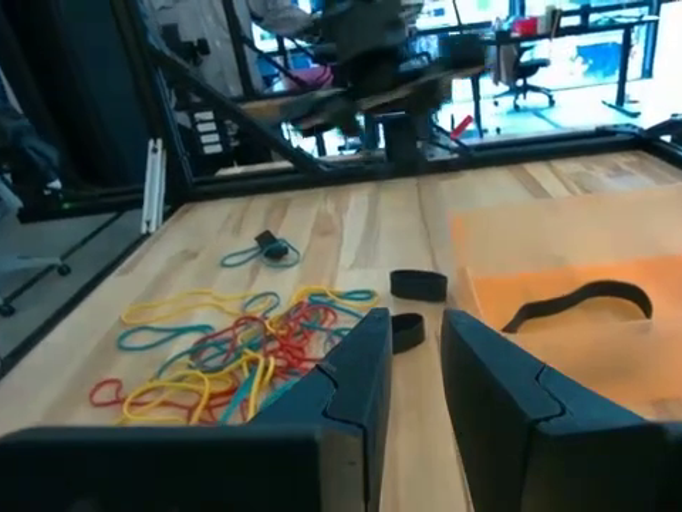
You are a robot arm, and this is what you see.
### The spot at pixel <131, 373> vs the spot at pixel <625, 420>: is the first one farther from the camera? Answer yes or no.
Yes

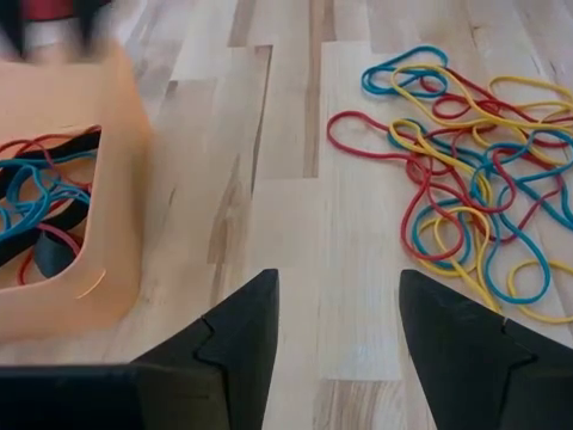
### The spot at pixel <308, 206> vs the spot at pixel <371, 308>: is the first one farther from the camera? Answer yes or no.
Yes

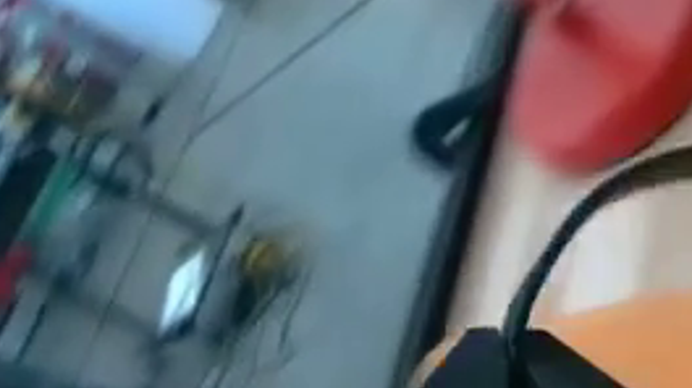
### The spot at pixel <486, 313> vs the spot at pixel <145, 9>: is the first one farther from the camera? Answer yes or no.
No

